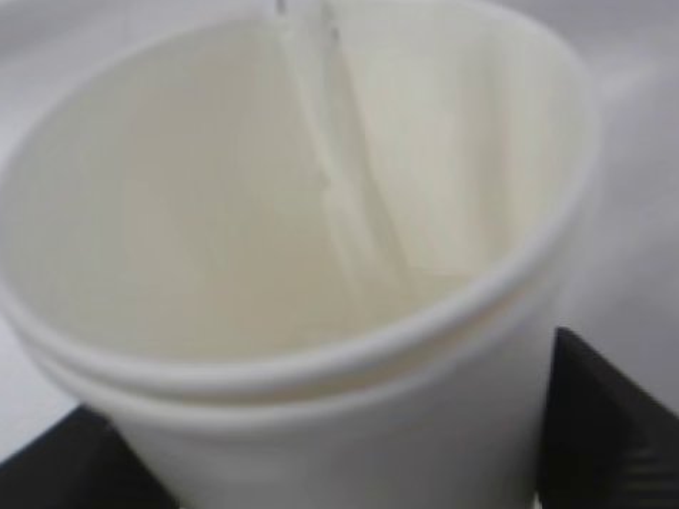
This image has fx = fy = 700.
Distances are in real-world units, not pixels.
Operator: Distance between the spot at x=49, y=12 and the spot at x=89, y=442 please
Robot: About 379 mm.
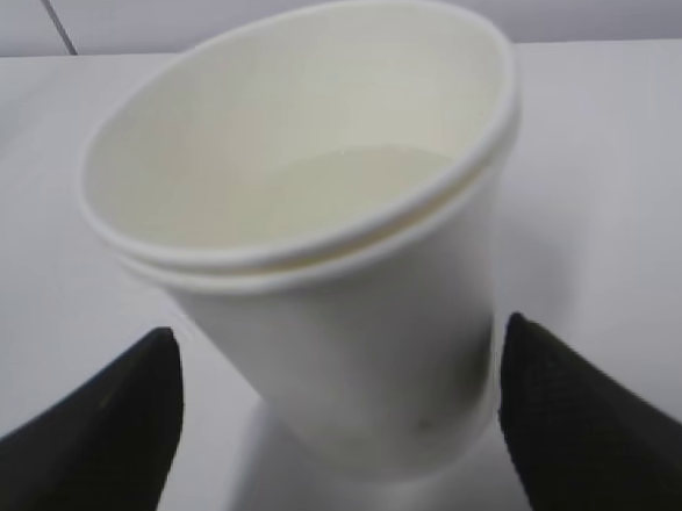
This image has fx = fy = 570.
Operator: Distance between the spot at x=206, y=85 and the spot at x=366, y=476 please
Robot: About 98 mm.
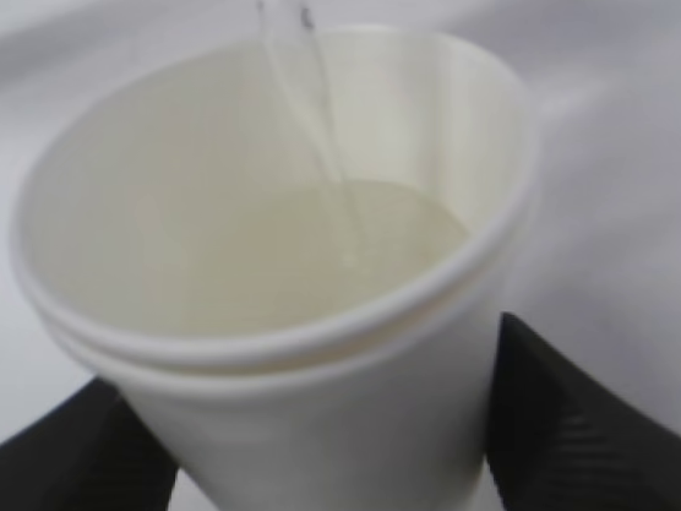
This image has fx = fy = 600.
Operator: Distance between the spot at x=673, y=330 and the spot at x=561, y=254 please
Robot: About 39 mm.
